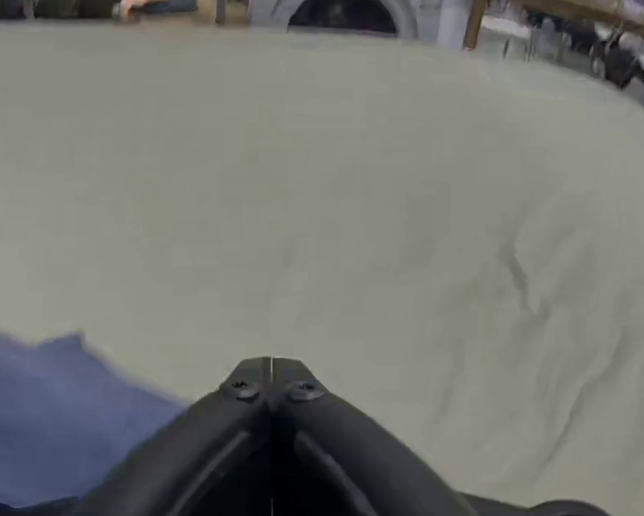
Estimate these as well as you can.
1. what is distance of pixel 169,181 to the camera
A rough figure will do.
The depth is 0.35 m.
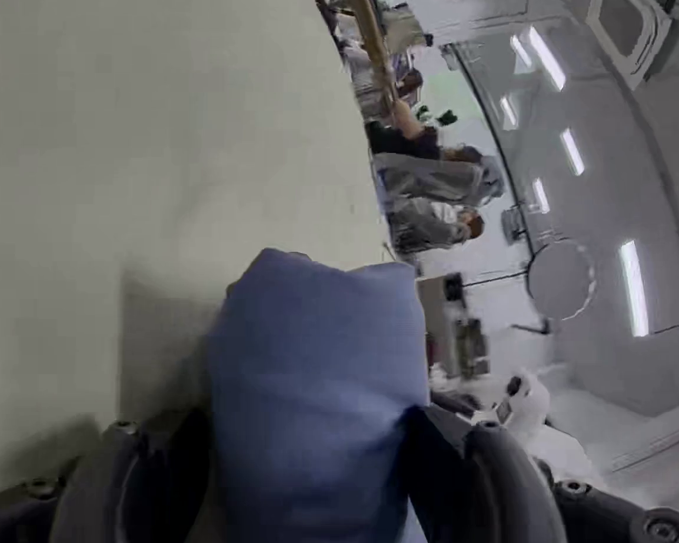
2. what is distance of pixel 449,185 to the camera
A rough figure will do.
The depth is 1.46 m.
